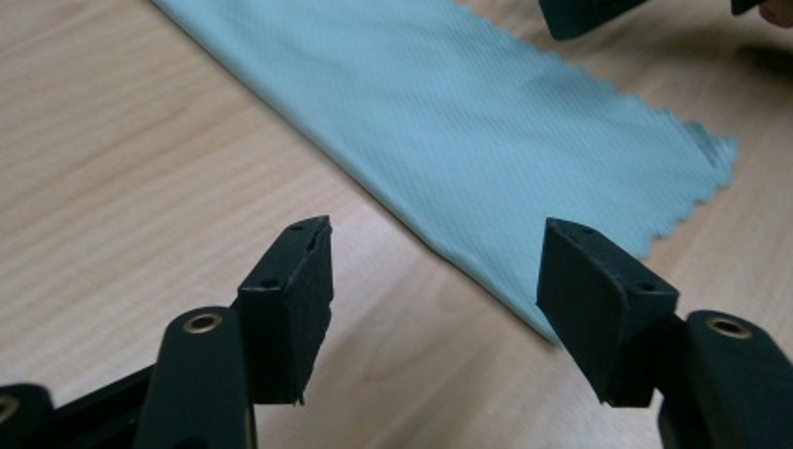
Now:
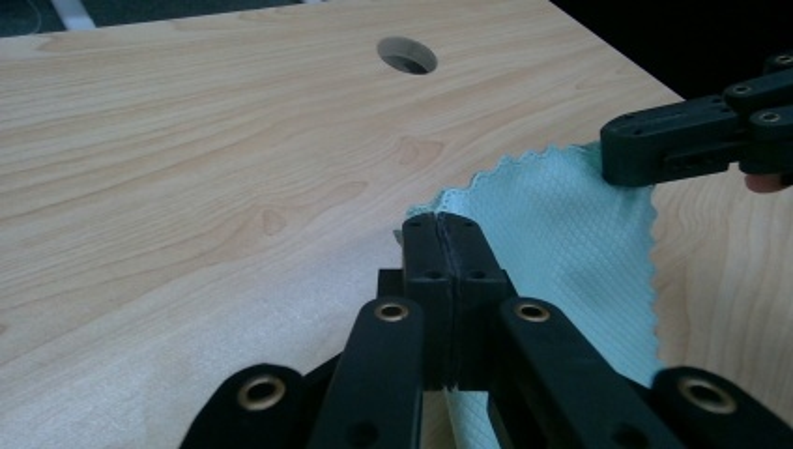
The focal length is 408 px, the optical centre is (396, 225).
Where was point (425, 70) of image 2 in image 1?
out of view
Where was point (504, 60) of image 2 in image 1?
out of view
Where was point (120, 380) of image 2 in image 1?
out of view
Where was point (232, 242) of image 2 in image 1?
out of view
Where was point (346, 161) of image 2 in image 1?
out of view
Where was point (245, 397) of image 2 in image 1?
on the gripper
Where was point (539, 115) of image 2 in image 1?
out of view
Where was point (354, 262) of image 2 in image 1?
out of view
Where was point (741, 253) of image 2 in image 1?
out of view
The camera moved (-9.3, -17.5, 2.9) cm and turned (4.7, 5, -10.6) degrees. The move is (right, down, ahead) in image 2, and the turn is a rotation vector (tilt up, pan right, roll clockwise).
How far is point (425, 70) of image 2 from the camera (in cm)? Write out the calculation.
In image 1: out of view, so can't triangulate
Depth ≈ 32.3 cm
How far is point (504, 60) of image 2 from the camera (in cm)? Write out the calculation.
In image 1: out of view, so can't triangulate
Depth ≈ 35.7 cm
